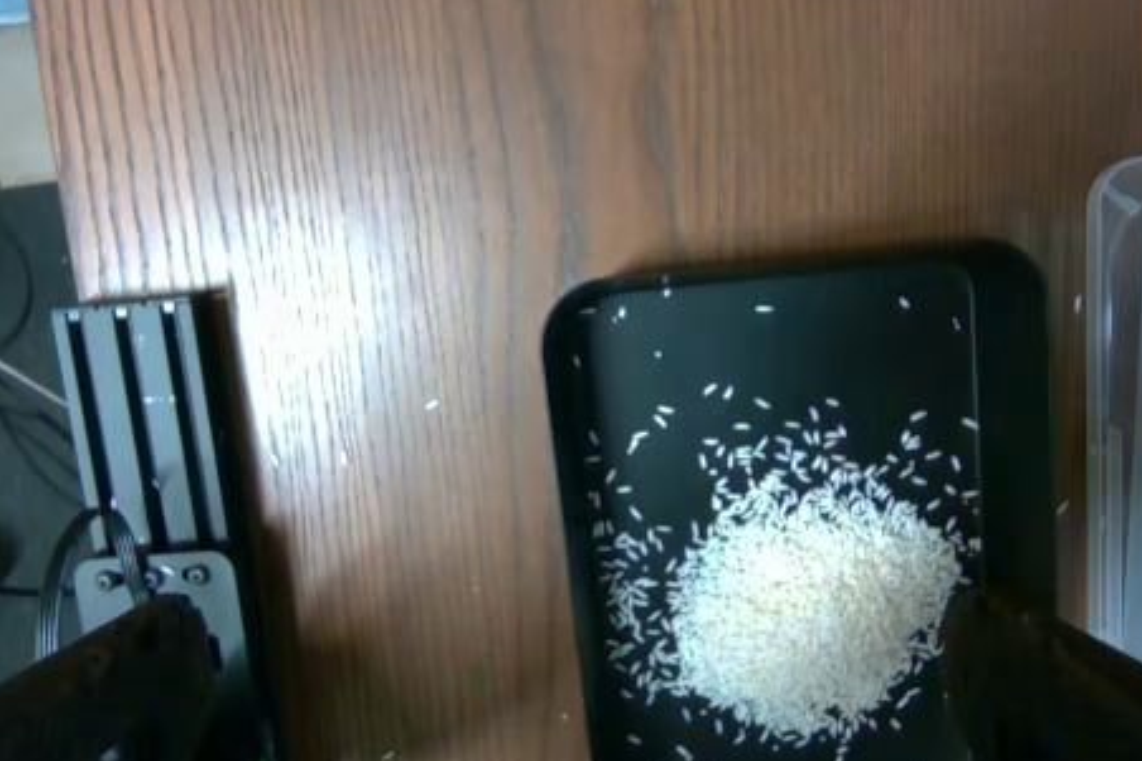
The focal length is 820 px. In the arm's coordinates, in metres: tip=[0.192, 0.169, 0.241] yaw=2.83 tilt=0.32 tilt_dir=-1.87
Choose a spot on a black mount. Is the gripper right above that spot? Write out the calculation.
Black mount: pixel (147, 431)
Spot straight below the gripper: (570, 343)
Offset right in the image: about -0.177 m
Offset up in the image: about -0.038 m
Image right, in the arm's axes = (cos(yaw), sin(yaw)) = (cos(2.83), sin(2.83)) = (-0.952, 0.307)
Image up, in the arm's axes = (-sin(yaw), cos(yaw)) = (-0.307, -0.952)
Move = offset right * image right + offset up * image up = -0.177 * (-0.952, 0.307) + (-0.038) * (-0.307, -0.952) = (0.180, -0.018) m
New position = tip + move = (0.192, 0.169) + (0.180, -0.018) = (0.372, 0.151) m
Length of the move = sqrt(0.180^2 + (-0.018)^2) = 0.181 m
Lined up (within 0.02 m)? 0.181 >= 0.02, so no
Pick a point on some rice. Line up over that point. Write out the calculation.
Rice: pixel (814, 610)
Spot straight below the gripper: (570, 343)
Offset right in the image: about 0.109 m
Offset up in the image: about -0.118 m
Image right, in the arm's axes = (cos(yaw), sin(yaw)) = (cos(2.83), sin(2.83)) = (-0.952, 0.307)
Image up, in the arm's axes = (-sin(yaw), cos(yaw)) = (-0.307, -0.952)
Move = offset right * image right + offset up * image up = 0.109 * (-0.952, 0.307) + (-0.118) * (-0.307, -0.952) = (-0.068, 0.146) m
New position = tip + move = (0.192, 0.169) + (-0.068, 0.146) = (0.124, 0.315) m
Length of the move = sqrt((-0.068)^2 + 0.146^2) = 0.161 m
Lined up already (within 0.02 m)? 0.161 >= 0.02, so no
